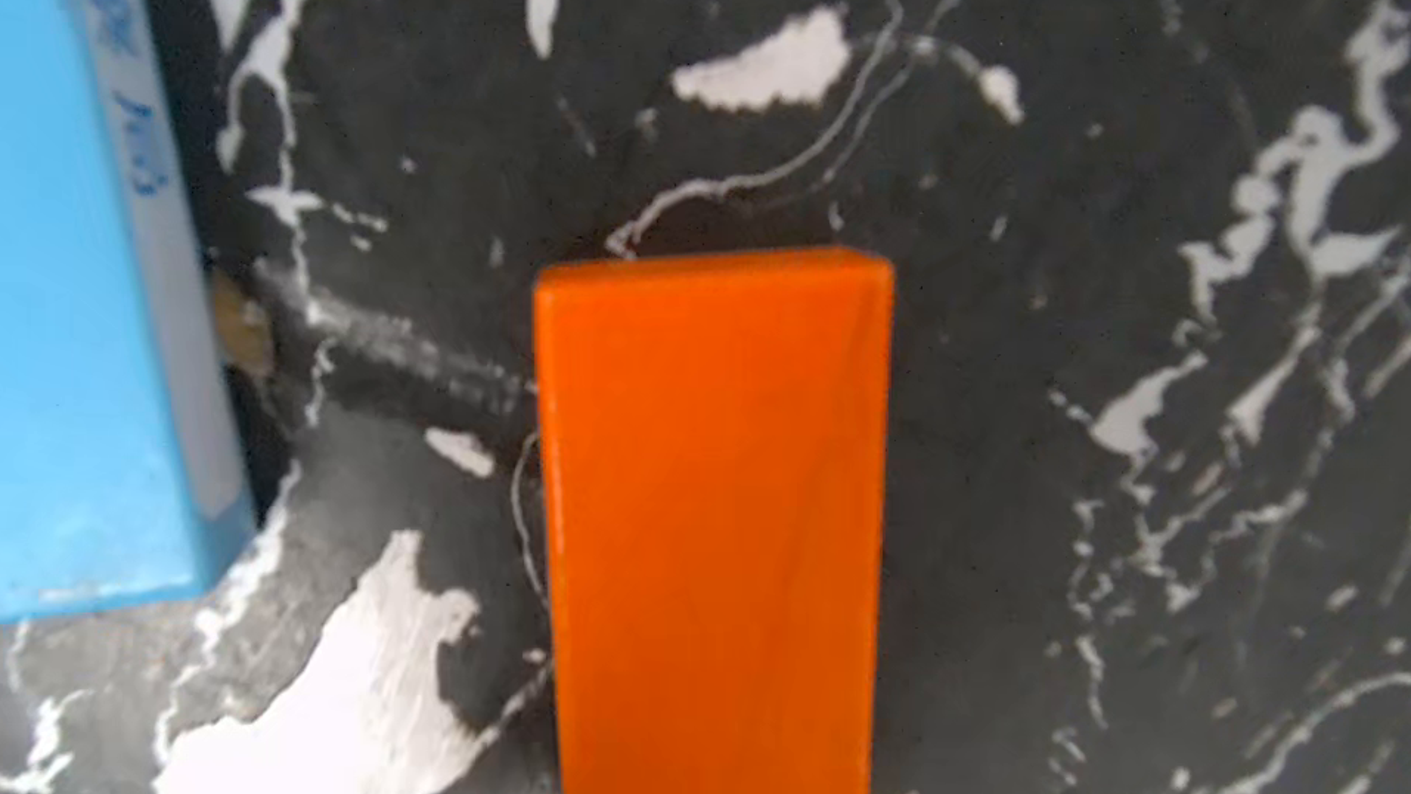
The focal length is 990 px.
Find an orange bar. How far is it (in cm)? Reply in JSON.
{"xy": [713, 366], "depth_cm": 8.0}
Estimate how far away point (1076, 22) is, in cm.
8.6
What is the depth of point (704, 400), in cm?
8.1
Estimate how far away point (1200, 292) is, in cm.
9.4
